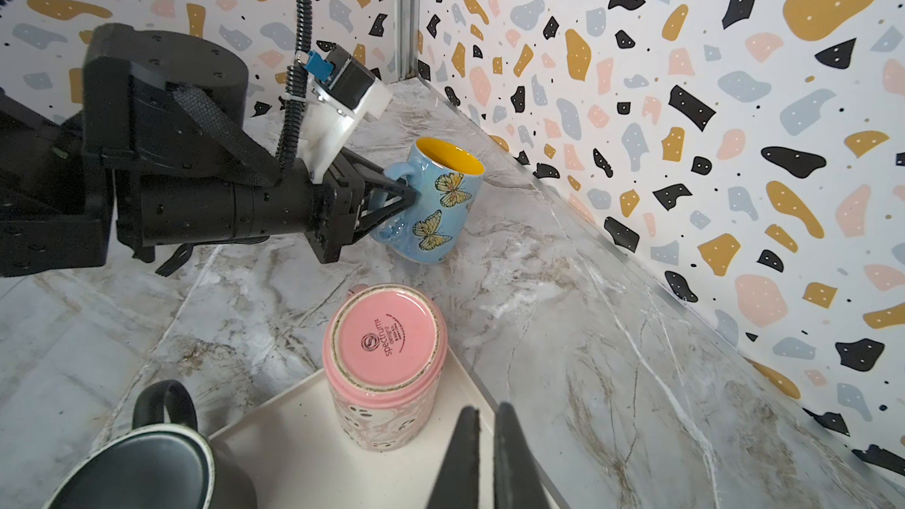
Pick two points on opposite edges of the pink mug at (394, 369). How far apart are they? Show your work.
Physical size ~ 7.8 cm
Edges: (323, 351), (438, 380)
Size in the image = sqrt((438 - 323)**2 + (380 - 351)**2) = 119 px
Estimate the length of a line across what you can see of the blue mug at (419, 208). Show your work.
Physical size ~ 13.1 cm
Edges: (400, 254), (448, 142)
Size in the image = sqrt((448 - 400)**2 + (254 - 142)**2) = 122 px
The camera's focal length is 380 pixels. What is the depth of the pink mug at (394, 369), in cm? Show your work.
Distance from the camera = focal length * physical size / size in the image = 380 * 7.8 / 119 = 24.9 cm
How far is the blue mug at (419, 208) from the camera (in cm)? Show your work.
Distance from the camera = focal length * physical size / size in the image = 380 * 13.1 / 122 = 40.8 cm
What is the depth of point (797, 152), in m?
0.37
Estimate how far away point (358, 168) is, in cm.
32.0
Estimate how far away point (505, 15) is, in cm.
57.3
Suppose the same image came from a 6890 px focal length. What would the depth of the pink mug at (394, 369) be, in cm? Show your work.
Distance from the camera = focal length * physical size / size in the image = 6890 * 7.8 / 119 = 451.6 cm
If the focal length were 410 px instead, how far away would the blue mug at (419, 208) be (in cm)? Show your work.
Distance from the camera = focal length * physical size / size in the image = 410 * 13.1 / 122 = 44.0 cm
